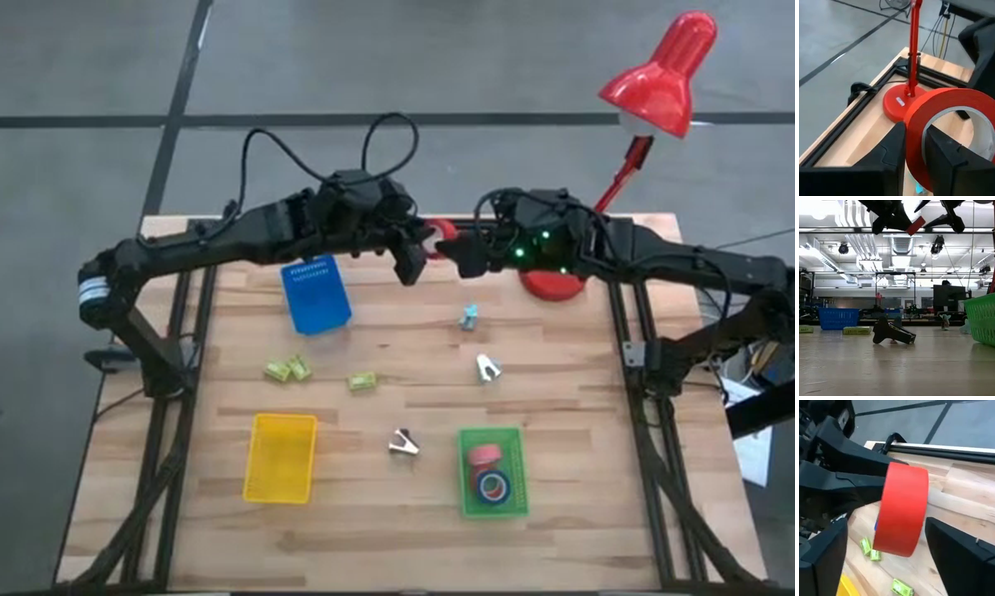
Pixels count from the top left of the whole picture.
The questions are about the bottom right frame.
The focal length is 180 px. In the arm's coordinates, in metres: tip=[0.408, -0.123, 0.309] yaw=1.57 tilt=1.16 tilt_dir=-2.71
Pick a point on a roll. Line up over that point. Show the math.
Roll: at (903, 509)
Going straight down, the gripper lands at: (890, 527)
Gap right in the image ~ 0.013 m
Gap up in the image ~ 0.006 m
Image right, in the arm's axes = (cos(yaw), sin(yaw)) = (cos(1.57), sin(1.57)) = (0.001, 1.000)
Image up, in the arm's axes = (-sin(yaw), cos(yaw)) = (-1.000, 0.001)
Move = gap right * image right + gap up * image up = 0.013 * (0.001, 1.000) + 0.006 * (-1.000, 0.001) = (-0.006, 0.013) m
Goal = tip + move = (0.408, -0.123) + (-0.006, 0.013) = (0.402, -0.110) m
Distance to move = sqrt((-0.006)**2 + 0.013**2) = 0.014 m
Lined up before moving (within 0.02 m)? 0.014 < 0.02, so yes
